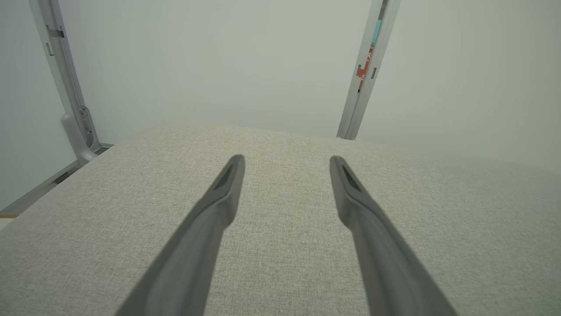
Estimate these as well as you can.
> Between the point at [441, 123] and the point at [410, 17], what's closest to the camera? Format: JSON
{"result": "point at [410, 17]"}
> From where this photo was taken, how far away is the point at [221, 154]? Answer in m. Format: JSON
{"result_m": 0.366}
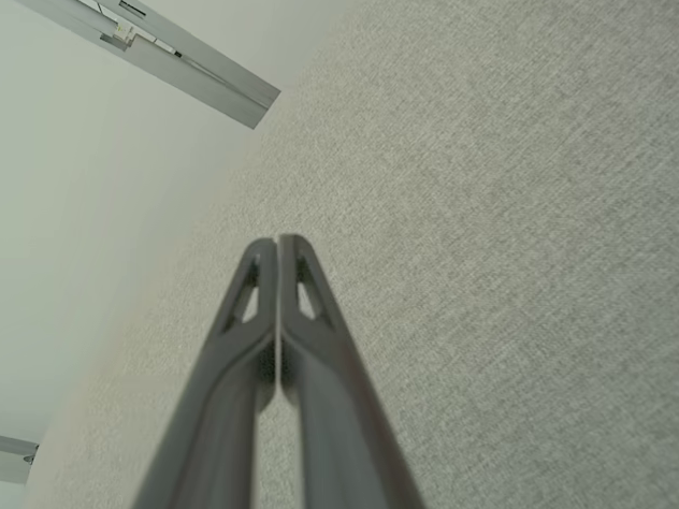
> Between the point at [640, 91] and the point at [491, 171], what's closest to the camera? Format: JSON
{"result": "point at [640, 91]"}
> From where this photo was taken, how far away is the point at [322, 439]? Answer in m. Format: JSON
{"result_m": 0.069}
